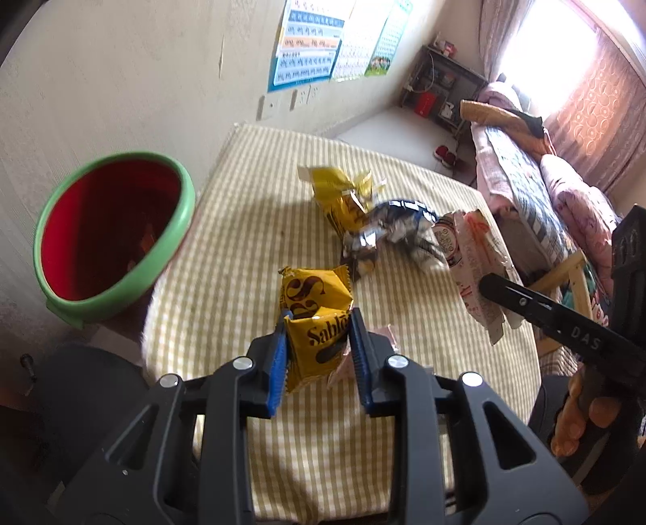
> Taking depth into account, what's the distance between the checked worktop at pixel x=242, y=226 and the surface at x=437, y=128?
248.9 centimetres.
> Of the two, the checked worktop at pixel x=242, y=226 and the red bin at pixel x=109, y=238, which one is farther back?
The red bin.
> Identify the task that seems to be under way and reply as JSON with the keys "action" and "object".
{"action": "picking up", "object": "crumpled wrapper"}
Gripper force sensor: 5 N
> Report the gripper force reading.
The gripper force reading is 5 N.
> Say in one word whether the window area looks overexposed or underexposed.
Overexposed
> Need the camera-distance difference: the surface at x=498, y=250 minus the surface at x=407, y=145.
-141.5 centimetres.
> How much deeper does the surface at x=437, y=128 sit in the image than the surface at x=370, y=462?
189.0 centimetres.
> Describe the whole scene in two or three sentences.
A black gripper with blue-tipped fingers reaches over a table with a checked cover, where several crumpled wrappers lie. A green-rimmed bin with a red inside stands to the left. Behind the table are wall calendars, a dark shelf, a pile of bedding and a bright curtained window.
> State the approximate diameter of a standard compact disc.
About 12 centimetres
